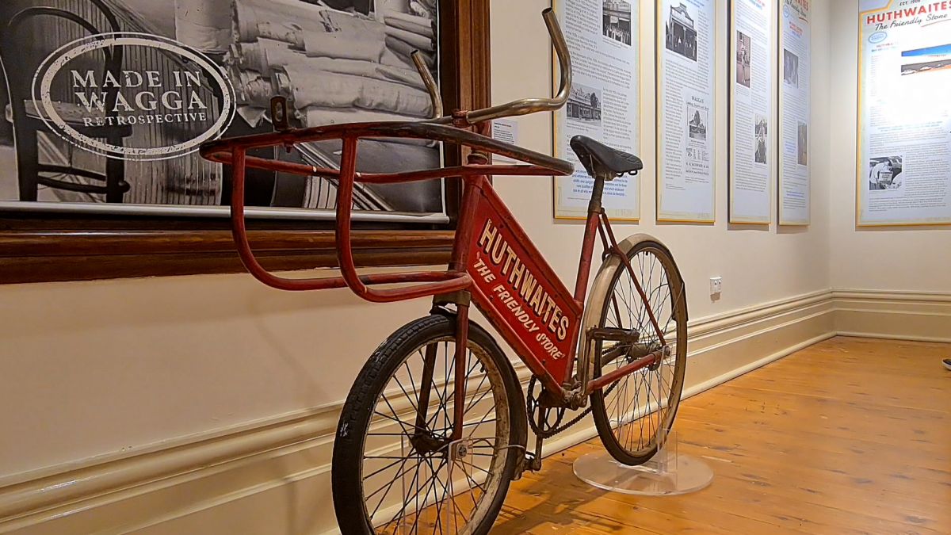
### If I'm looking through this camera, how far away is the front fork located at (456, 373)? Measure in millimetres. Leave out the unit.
1833

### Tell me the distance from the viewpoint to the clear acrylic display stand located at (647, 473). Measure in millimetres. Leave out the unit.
2519

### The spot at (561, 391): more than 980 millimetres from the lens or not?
yes

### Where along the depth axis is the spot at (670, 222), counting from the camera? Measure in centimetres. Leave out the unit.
336.3

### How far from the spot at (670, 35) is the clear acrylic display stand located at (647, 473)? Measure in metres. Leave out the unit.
1.716

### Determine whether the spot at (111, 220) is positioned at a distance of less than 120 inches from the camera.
yes

